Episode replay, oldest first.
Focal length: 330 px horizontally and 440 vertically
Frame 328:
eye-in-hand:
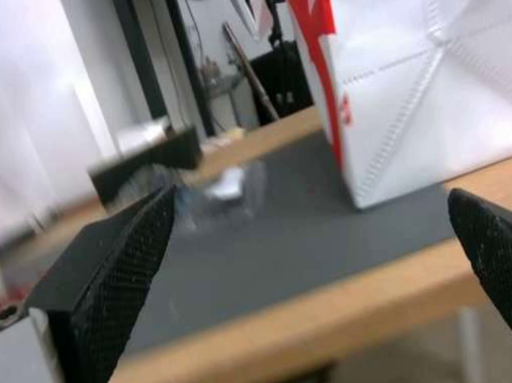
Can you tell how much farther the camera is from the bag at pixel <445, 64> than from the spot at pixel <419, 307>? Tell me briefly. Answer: 2.3 inches farther.
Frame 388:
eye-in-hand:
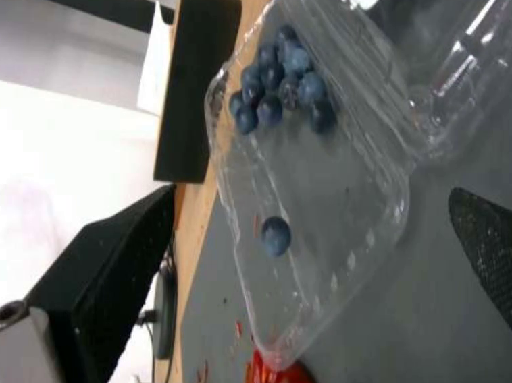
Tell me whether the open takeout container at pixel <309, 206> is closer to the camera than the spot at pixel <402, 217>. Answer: No.
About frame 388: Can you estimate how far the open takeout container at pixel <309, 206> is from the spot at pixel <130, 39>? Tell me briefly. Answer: I'd say 25.5 inches.
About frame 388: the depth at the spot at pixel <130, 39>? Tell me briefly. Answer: Around 29.2 inches.
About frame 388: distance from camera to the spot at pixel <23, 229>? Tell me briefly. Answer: About 26.9 inches from the camera.
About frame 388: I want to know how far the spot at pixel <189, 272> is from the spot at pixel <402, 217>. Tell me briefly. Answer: approx 18.4 inches
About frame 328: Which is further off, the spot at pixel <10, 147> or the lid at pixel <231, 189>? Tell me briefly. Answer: The farther one is the spot at pixel <10, 147>.
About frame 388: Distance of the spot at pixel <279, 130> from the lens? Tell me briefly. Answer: Roughly 11.6 inches.
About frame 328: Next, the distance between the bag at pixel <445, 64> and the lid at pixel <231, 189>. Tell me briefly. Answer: The distance is about 11.6 inches.
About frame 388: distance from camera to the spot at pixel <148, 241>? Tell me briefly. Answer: Its depth is about 4.0 inches.
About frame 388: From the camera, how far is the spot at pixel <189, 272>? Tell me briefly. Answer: It's roughly 22.7 inches from the lens.
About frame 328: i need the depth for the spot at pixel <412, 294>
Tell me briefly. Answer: I'd say 8.1 inches.
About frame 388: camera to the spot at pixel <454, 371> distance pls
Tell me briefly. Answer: 5.1 inches from the camera.
